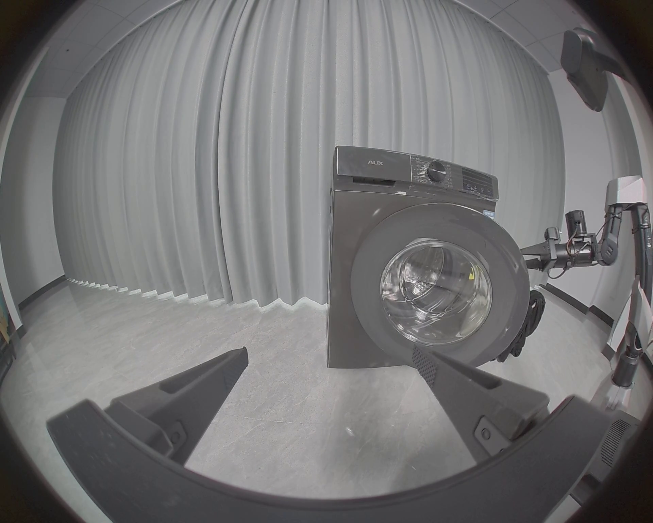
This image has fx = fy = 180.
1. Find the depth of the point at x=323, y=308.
~1175 mm
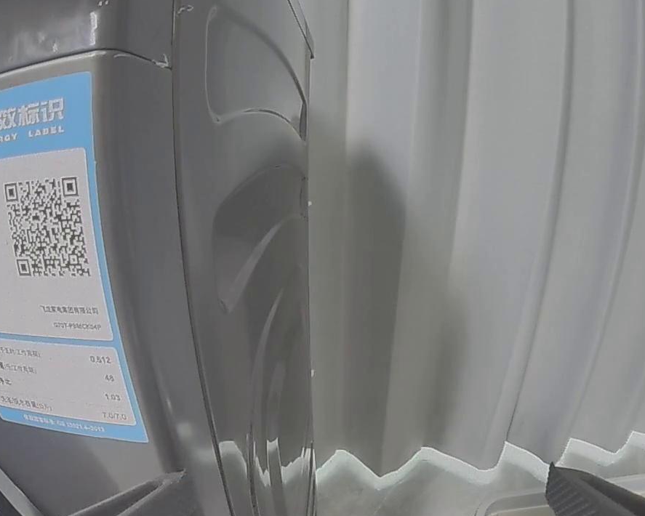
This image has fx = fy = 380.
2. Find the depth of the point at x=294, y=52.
~314 mm
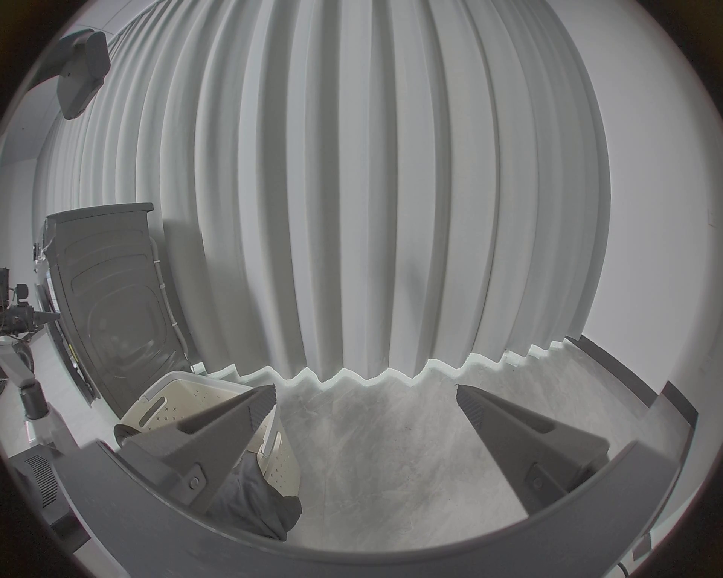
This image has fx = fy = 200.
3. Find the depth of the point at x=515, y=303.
~752 mm
